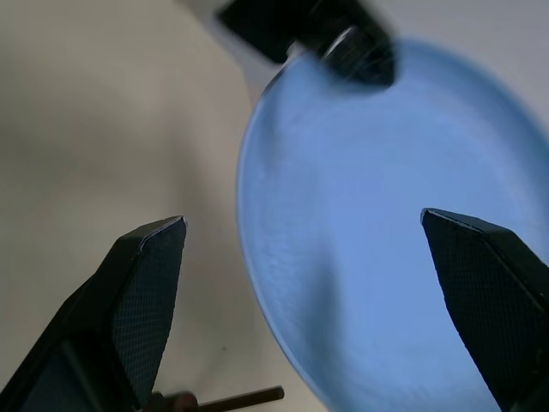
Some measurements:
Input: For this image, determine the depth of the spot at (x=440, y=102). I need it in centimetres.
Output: roughly 19.2 centimetres
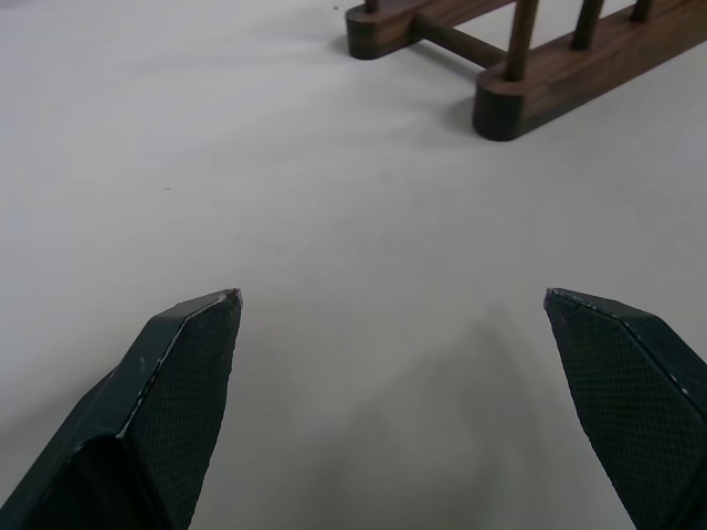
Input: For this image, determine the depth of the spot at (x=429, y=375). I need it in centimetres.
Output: roughly 10.9 centimetres
